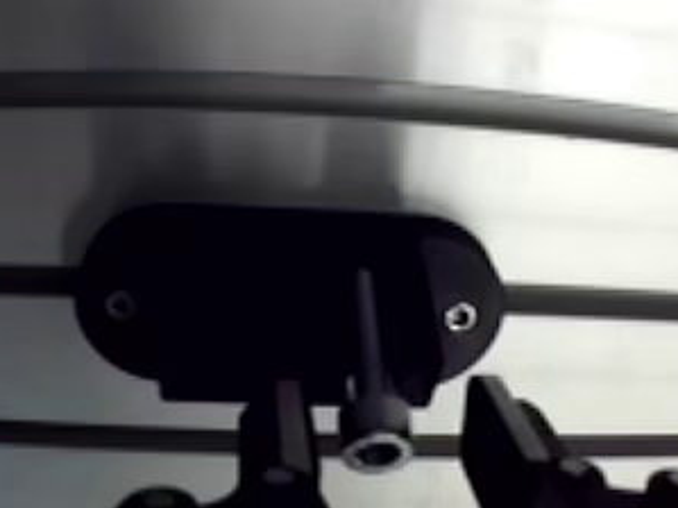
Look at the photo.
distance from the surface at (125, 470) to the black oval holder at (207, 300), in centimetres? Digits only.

7.2

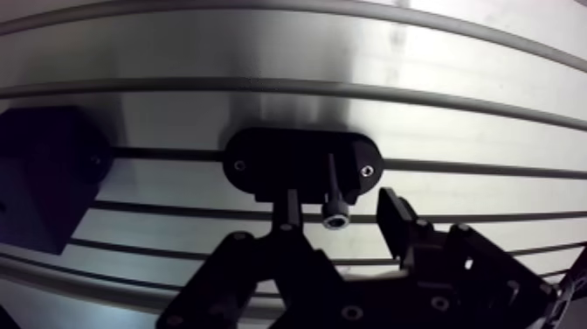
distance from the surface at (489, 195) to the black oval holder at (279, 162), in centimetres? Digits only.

17.9

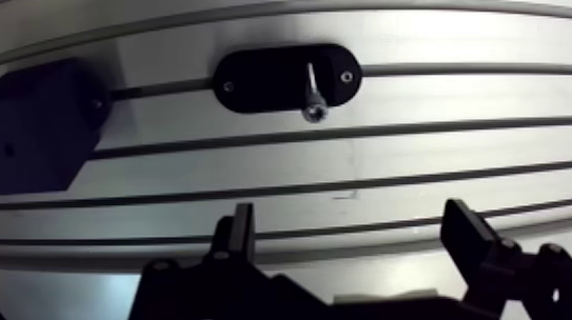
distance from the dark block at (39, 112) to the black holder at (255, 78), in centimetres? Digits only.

14.7

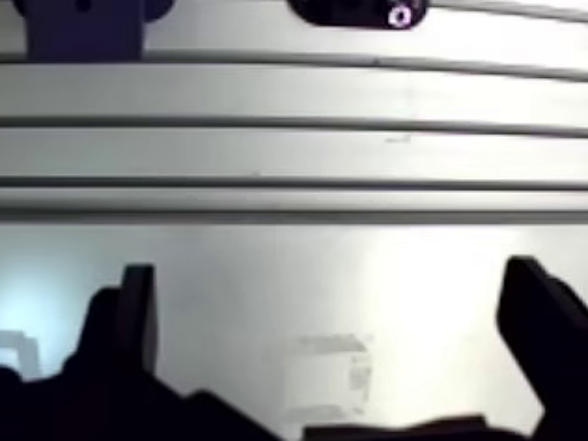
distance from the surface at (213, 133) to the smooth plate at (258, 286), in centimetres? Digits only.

13.5

